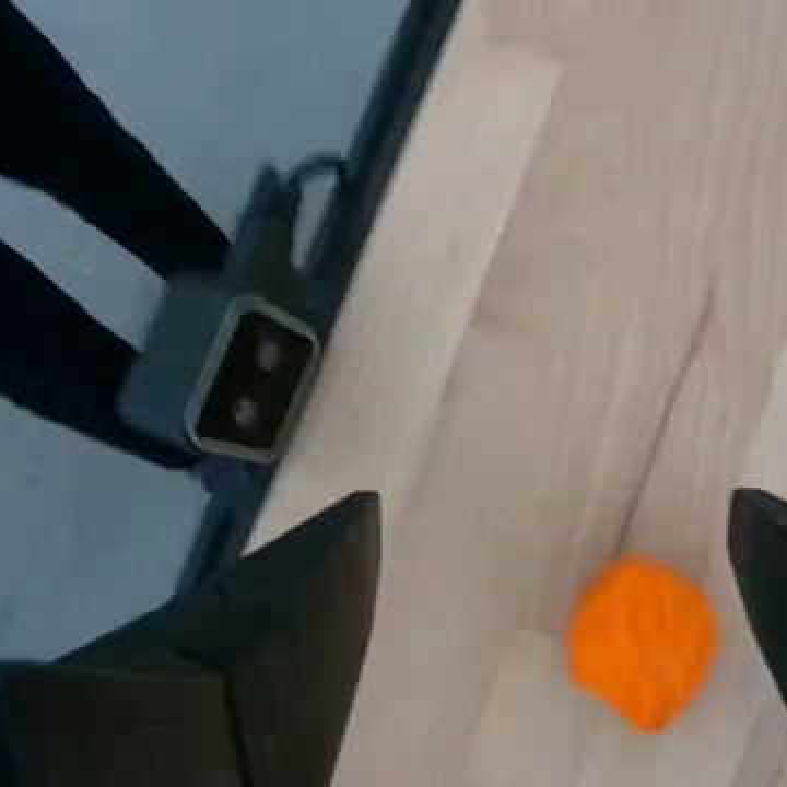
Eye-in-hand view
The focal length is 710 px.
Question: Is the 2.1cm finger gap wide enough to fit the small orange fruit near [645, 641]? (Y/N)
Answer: N

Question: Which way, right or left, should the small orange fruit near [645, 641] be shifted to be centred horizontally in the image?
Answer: left

